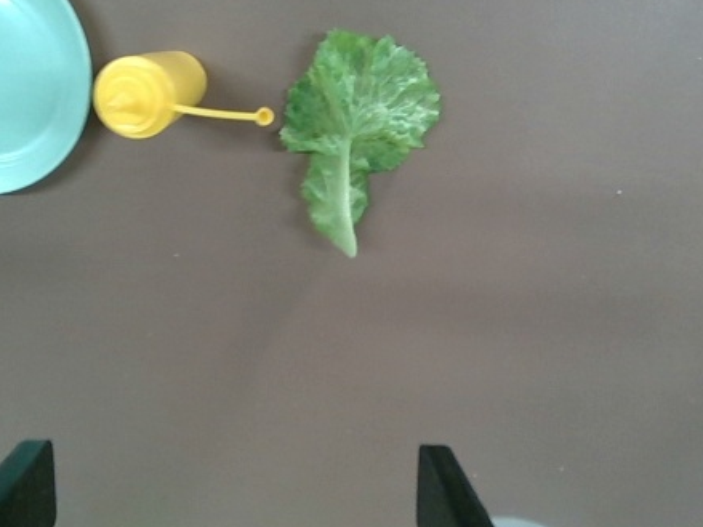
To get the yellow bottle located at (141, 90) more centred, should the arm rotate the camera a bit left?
Yes.
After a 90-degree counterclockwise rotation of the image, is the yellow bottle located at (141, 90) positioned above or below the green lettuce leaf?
Below.
